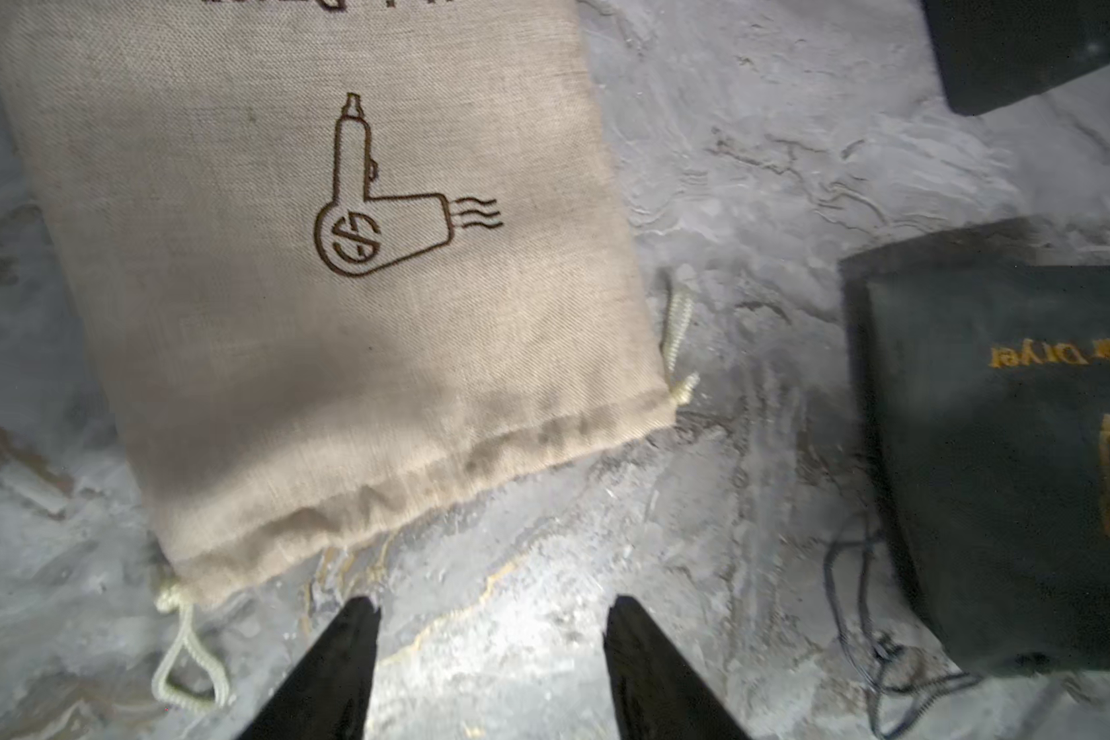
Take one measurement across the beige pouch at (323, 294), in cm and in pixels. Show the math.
True size ~ 20.2 cm
Opposite edges: (93, 355), (623, 216)
Apparent size = sqrt((623 - 93)**2 + (355 - 216)**2) = 548 px
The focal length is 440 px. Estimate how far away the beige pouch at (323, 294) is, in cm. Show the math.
Depth = focal length * true size / apparent size = 440 * 20.2 / 548 = 16.2 cm
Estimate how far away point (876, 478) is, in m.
0.267
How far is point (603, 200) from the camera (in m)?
0.195
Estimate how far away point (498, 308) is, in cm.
18.2
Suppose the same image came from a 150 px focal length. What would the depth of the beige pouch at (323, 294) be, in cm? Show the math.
Depth = focal length * true size / apparent size = 150 * 20.2 / 548 = 5.5 cm
